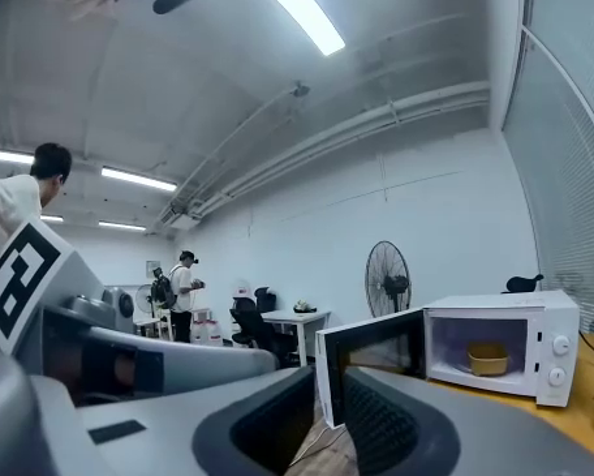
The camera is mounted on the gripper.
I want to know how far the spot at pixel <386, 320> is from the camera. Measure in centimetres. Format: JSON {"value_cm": 43.8}
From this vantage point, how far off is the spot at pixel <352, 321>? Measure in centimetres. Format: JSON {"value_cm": 206.5}
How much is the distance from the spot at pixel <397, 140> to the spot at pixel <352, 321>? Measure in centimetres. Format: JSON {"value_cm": 228.0}
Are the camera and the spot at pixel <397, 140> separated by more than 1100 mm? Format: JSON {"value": true}
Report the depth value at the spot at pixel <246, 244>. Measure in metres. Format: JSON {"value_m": 3.540}
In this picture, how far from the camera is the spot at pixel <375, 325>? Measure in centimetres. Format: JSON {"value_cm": 42.5}
